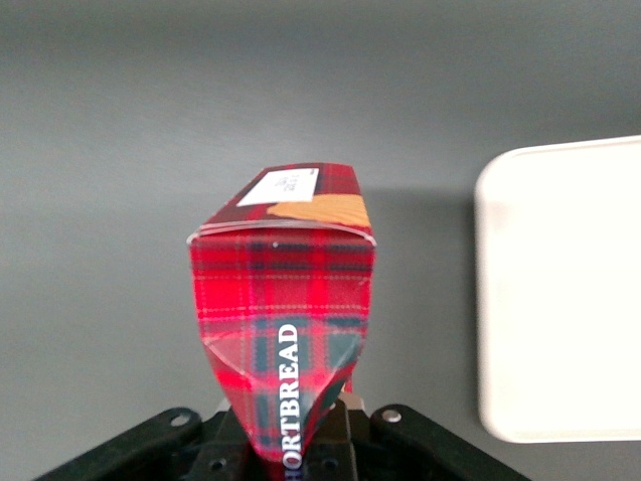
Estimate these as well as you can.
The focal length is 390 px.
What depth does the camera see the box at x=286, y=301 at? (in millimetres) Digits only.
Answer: 78
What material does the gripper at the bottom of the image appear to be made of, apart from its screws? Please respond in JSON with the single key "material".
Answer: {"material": "plastic"}
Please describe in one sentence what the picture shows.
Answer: A black robotic gripper holds a red tartan shortbread package above a plain grey surface, with part of a white, round-cornered object visible on the right.
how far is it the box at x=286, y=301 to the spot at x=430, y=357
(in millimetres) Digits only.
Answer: 310
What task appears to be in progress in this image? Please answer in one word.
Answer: Grasping
